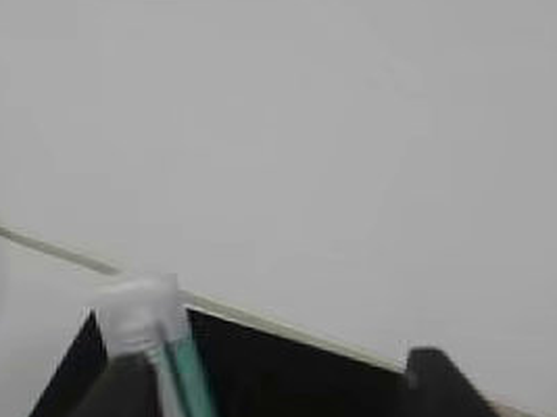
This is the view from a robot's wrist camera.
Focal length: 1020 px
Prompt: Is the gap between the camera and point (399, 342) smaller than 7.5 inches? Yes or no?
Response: no

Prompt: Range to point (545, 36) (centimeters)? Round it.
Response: I'd say 42 centimeters.

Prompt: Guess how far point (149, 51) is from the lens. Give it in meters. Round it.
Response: Maybe 0.40 meters.

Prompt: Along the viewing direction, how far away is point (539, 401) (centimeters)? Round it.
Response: 29 centimeters from the camera.

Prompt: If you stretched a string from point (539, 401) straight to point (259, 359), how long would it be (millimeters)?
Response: Close to 139 millimeters.

